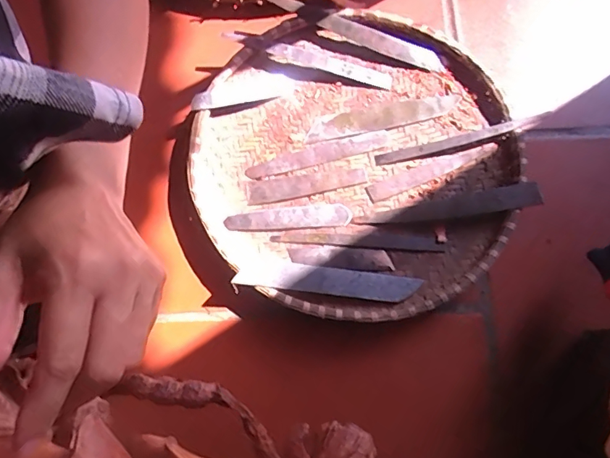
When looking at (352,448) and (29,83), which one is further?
(352,448)

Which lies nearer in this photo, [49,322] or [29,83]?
[29,83]

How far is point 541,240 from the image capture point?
1.638 ft

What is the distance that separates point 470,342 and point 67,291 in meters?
0.386

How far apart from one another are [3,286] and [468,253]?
1.342 ft

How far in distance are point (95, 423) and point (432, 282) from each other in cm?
33.4

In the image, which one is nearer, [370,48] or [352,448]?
[352,448]

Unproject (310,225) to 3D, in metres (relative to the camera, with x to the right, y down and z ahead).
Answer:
(0.006, -0.003, 0.499)

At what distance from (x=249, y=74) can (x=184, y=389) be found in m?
0.333

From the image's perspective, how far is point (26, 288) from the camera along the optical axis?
21.6 cm

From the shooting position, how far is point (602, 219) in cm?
49.8

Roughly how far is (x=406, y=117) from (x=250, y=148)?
0.568 feet

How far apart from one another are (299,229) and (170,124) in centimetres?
19.5

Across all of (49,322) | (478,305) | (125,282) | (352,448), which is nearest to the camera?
(49,322)

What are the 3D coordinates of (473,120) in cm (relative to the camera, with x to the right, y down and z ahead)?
(18.2, -11.7, 51.7)

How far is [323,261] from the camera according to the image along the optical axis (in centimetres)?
49.1

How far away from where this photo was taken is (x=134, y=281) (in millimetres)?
222

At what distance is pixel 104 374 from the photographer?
208 mm

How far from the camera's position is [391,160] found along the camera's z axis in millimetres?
513

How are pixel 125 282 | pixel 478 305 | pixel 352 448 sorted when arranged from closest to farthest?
pixel 125 282 < pixel 352 448 < pixel 478 305

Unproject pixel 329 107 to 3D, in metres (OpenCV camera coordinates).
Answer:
(0.027, -0.136, 0.527)

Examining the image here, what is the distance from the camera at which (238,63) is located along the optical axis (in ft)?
1.667

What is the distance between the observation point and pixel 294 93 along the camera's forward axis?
53.0 cm
